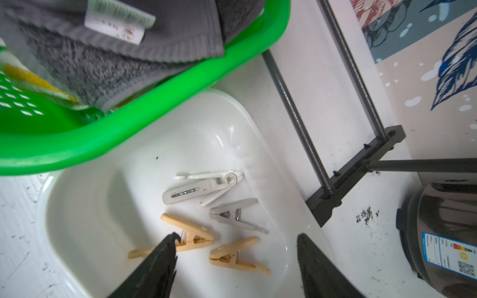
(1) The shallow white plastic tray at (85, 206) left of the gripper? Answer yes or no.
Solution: yes
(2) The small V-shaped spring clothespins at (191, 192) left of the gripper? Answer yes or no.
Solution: yes
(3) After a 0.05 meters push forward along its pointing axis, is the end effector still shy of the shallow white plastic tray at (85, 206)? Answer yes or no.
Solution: no
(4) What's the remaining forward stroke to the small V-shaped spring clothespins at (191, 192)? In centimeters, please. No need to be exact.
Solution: roughly 8 centimeters
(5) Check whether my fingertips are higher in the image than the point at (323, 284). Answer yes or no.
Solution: yes
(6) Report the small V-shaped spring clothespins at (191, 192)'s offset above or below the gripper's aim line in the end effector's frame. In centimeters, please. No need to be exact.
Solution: 3 centimeters down
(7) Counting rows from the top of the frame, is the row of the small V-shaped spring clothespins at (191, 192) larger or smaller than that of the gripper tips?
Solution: smaller
